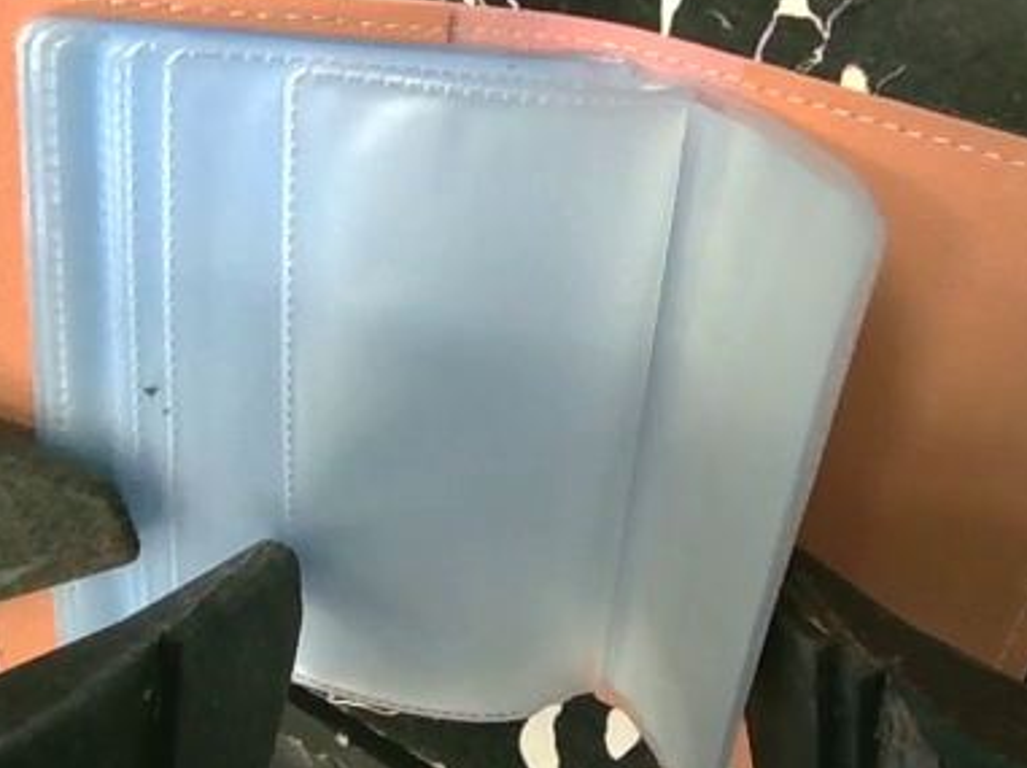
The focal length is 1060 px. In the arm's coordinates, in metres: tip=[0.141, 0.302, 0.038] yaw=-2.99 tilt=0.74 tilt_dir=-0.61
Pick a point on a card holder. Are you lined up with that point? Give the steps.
Card holder: pixel (448, 322)
Spot straight below the gripper: (515, 560)
Gap right in the image ≈ -0.002 m
Gap up in the image ≈ 0.037 m
Image right, in the arm's axes = (cos(yaw), sin(yaw)) = (cos(-2.99), sin(-2.99)) = (-0.989, -0.151)
Image up, in the arm's axes = (-sin(yaw), cos(yaw)) = (0.151, -0.989)
Move = gap right * image right + gap up * image up = -0.002 * (-0.989, -0.151) + 0.037 * (0.151, -0.989) = (0.008, -0.036) m
New position = tip + move = (0.141, 0.302) + (0.008, -0.036) = (0.149, 0.266) m
Length of the move = sqrt(0.008^2 + (-0.036)^2) = 0.037 m
Lined up (within 0.02 m)? 0.037 >= 0.02, so no
